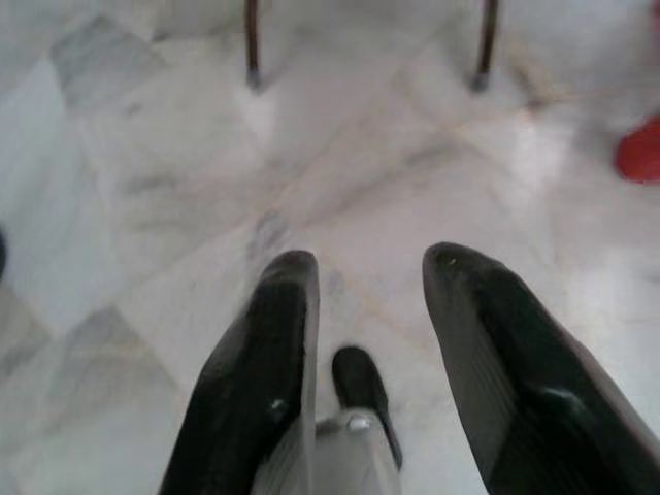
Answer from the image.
What's the distance to the point at [194, 102] from the camera position?
33.8 inches.

Using depth, how far is the point at [283, 142] from the point at [653, 88]?
29.9 inches.

What distance separates the point at [72, 158] from the camera?
34.4 inches.

How much is the distance from the point at [274, 270] to the point at [402, 125]?
30.6 inches.

I'm trying to tell which is farther from the camera, the point at [274, 270] or the point at [283, 142].
The point at [283, 142].

What's the range from the camera to the point at [653, 88]?
33.1 inches.

how far between the point at [194, 102] and the point at [233, 51]
5.4 inches.

Guess how far the point at [402, 125] is from the lens.
31.6 inches.

